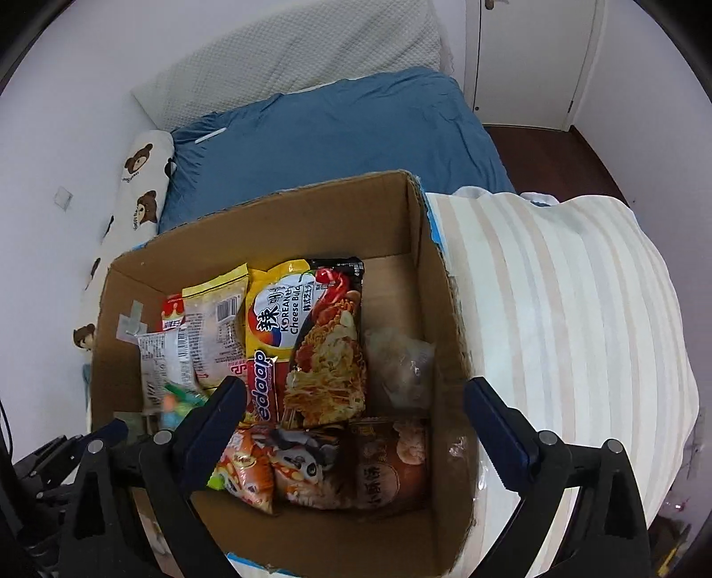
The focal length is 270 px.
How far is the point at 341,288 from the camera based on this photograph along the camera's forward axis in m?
0.231

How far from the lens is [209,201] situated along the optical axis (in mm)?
859

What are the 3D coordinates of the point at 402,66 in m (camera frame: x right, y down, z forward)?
(0.226, -1.099, 0.926)

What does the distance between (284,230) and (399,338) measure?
12.6 cm

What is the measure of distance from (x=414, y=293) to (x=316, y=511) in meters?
0.217

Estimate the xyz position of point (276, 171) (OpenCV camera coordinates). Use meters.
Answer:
(-0.264, -0.438, 0.838)

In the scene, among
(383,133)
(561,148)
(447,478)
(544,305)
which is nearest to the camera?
(447,478)

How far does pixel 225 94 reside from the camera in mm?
957

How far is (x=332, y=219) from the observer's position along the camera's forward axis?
20.5 cm

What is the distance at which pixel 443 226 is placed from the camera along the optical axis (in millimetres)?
254

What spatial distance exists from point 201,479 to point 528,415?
0.224 m

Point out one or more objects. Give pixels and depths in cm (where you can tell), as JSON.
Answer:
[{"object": "small wrapped brown snack", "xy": [391, 467], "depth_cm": 18.2}, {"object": "open cardboard box", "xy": [436, 284]}, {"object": "yellow noodle packet", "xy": [311, 342], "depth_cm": 21.5}, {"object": "blue sheet", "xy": [337, 133], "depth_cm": 84.8}, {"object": "striped cream blanket", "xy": [556, 311], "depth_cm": 19.2}]

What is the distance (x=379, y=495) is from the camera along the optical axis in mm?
174

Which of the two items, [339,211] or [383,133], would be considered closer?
[339,211]

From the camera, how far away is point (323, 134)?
2.818 ft

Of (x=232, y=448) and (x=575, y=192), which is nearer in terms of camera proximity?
(x=232, y=448)

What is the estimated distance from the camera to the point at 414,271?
249mm

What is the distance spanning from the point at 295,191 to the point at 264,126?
1048 millimetres
